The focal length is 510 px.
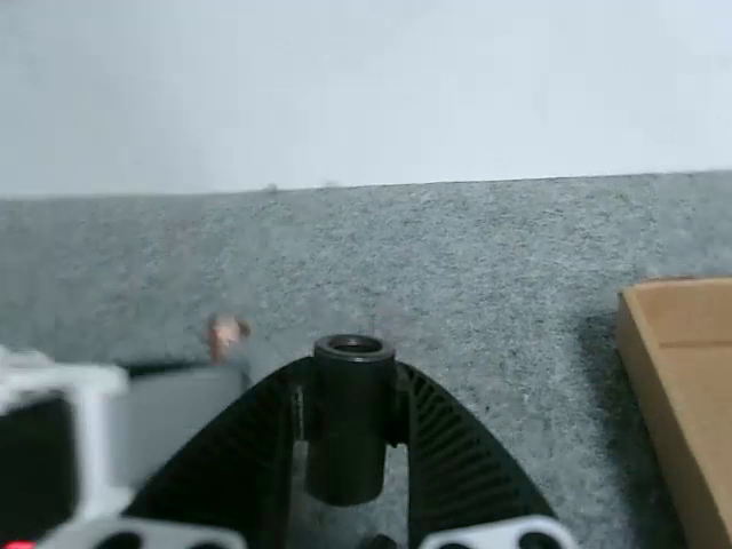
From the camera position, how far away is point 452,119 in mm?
414

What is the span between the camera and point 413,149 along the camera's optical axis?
0.436m

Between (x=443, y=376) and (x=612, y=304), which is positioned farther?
(x=612, y=304)

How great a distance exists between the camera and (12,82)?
18.81 inches

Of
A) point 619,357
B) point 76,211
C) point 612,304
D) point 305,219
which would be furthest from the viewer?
point 76,211

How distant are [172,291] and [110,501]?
27.2 centimetres

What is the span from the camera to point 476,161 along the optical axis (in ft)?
1.412

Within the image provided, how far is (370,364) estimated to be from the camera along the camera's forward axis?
11.6cm

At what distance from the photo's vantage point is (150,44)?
43.0 centimetres

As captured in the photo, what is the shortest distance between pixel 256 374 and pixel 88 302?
0.172m

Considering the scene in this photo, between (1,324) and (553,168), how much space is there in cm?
43.3

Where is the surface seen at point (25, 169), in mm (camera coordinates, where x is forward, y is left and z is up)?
(547, 375, 111)

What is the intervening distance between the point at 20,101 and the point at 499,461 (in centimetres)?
57.4

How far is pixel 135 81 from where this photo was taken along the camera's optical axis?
455 mm

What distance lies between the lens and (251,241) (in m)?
0.415

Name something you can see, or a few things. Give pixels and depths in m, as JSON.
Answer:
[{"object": "black sleeve", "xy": [348, 424], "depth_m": 0.117}]

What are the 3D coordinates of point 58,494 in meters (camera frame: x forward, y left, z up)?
(0.114, 0.071, -0.048)

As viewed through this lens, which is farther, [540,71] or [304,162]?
[304,162]
